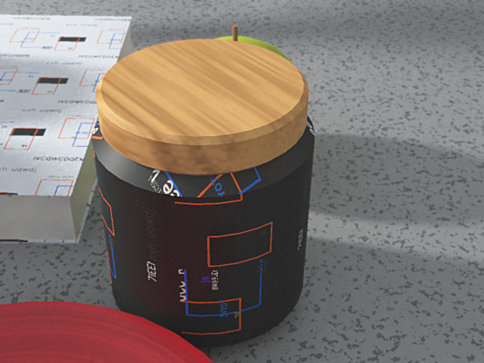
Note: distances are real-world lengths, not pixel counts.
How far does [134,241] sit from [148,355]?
42 mm

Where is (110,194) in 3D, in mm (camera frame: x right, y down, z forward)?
(-46, 5, 252)

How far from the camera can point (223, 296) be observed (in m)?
0.262

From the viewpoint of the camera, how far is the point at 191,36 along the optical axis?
51.5cm

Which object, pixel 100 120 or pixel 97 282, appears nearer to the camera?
pixel 100 120

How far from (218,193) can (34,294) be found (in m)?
0.117

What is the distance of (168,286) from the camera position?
26.1 centimetres

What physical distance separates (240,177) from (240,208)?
0.011 m

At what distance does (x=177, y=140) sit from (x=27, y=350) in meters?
0.104

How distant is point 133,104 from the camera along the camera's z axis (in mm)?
242

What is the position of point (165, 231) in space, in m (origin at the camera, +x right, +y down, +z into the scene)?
(-0.026, 0.017, 0.245)

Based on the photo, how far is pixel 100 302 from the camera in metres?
0.304

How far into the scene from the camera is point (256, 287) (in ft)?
0.869

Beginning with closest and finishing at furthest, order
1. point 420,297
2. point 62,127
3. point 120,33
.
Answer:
point 420,297, point 62,127, point 120,33

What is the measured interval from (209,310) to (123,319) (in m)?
0.034

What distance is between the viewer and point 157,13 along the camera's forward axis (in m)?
0.547

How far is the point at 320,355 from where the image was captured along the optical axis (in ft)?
0.925

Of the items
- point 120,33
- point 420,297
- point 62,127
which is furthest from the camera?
point 120,33

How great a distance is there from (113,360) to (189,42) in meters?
0.123

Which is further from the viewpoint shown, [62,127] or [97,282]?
[62,127]

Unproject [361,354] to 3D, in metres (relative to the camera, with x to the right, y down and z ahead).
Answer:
(0.046, 0.067, 0.282)

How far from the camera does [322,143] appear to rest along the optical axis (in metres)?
0.404
